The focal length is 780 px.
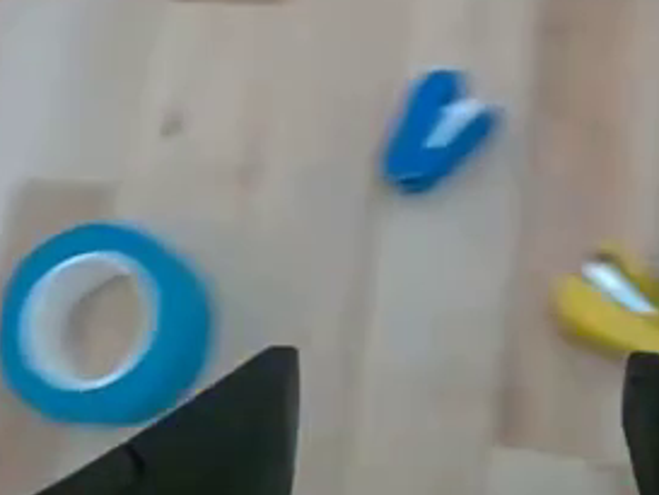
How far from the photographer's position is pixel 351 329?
9.85 inches

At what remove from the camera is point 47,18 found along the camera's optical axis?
12.13 inches

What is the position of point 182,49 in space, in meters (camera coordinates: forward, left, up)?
(0.291, 0.053, 0.072)

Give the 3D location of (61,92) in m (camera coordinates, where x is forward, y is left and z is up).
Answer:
(0.297, 0.098, 0.057)

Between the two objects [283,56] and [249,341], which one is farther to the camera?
[283,56]

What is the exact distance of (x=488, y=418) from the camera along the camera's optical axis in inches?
9.20

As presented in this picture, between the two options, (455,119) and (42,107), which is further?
(42,107)

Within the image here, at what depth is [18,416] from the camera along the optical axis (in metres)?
0.267

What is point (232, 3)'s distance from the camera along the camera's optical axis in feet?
0.959

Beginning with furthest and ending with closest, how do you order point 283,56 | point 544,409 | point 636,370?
point 283,56, point 544,409, point 636,370

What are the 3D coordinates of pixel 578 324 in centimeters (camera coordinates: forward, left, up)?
(22.2, -7.2, -2.2)

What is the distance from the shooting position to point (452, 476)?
0.232 metres

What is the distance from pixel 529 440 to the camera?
0.753ft

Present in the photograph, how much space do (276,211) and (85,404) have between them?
8.5cm

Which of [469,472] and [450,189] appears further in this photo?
[450,189]

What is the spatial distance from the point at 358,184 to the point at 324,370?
0.062 m

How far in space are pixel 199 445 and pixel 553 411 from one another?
0.176 metres

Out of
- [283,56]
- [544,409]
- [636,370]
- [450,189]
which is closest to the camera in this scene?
[636,370]

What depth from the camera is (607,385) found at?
229 mm

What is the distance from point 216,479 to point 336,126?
8.19 inches

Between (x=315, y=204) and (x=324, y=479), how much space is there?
89 mm

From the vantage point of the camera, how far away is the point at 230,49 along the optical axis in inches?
11.30

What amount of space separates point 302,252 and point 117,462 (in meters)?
0.188
